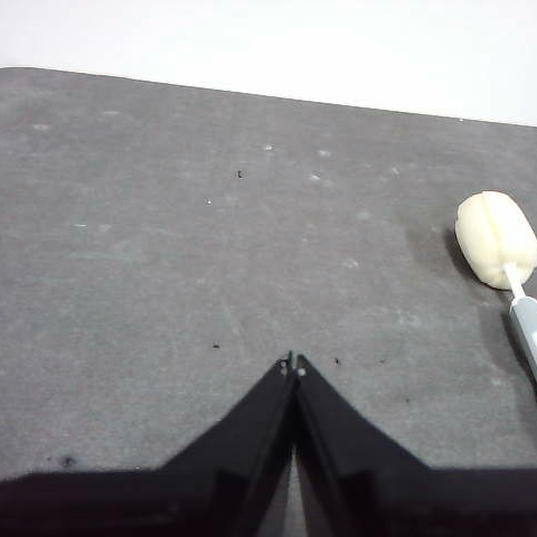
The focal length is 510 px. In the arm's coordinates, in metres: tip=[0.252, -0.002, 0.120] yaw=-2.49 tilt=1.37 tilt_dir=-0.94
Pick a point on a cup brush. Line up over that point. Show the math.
Cup brush: at (536, 337)
Going straight down, the gripper lands: below the picture
Offset right in the picture ≈ 0.163 m
Offset up in the picture ≈ 0.147 m
Picture right, in the arm's axes = (cos(yaw), sin(yaw)) = (cos(-2.49), sin(-2.49)) = (-0.795, -0.606)
Picture up, in the arm's axes = (-sin(yaw), cos(yaw)) = (0.606, -0.795)
Move = offset right × picture right + offset up × picture up = 0.163 × (-0.795, -0.606) + 0.147 × (0.606, -0.795) = (-0.041, -0.216) m
Target = tip + move = (0.252, -0.002) + (-0.041, -0.216) = (0.211, -0.218) m
Distance to move = √((-0.041)² + (-0.216)²) = 0.220 m
Lined up before moving (within 0.02 m)? 0.220 ≥ 0.02, so no
